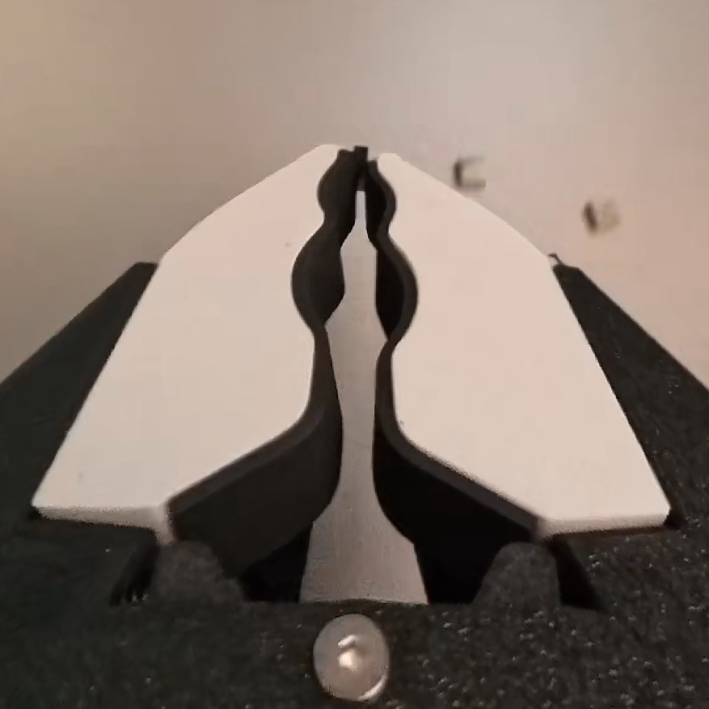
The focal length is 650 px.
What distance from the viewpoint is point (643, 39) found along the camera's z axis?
0.20 metres

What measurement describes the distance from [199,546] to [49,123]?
0.16 meters

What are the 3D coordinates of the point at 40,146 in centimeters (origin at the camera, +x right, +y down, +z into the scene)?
(-9.0, -6.0, 17.6)

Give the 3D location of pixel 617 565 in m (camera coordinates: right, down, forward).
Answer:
(0.024, 0.018, 0.065)

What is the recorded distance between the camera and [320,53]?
0.18 m

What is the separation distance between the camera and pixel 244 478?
7.1 cm

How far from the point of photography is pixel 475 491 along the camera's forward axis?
2.75 inches

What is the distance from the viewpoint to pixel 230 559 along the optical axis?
7.7 cm

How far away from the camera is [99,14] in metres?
0.18

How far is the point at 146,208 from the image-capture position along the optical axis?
0.18 metres

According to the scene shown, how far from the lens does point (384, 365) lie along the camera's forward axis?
3.21 inches

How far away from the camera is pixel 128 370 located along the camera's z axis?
0.08 meters

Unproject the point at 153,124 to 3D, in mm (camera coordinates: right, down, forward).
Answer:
(-59, -68, 179)
